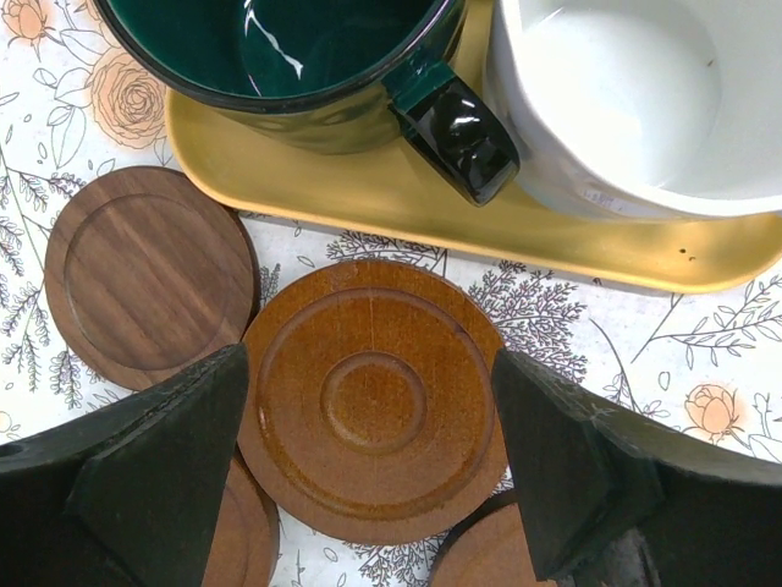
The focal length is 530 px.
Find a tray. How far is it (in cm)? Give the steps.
Position in the image: (376, 192)
Edges: (170, 142), (769, 266)
Size in pixels = √((769 - 170)² + (266 - 142)²) = 612 px
Real size ≈ 20.8 cm
Distance from the camera = focal length · real size / size in pixels = 530 · 20.8 / 612 = 18.0 cm
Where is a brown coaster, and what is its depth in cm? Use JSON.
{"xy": [149, 259], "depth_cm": 20.6}
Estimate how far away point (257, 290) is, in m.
0.203
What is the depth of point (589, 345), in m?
0.193
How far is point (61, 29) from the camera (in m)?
0.205
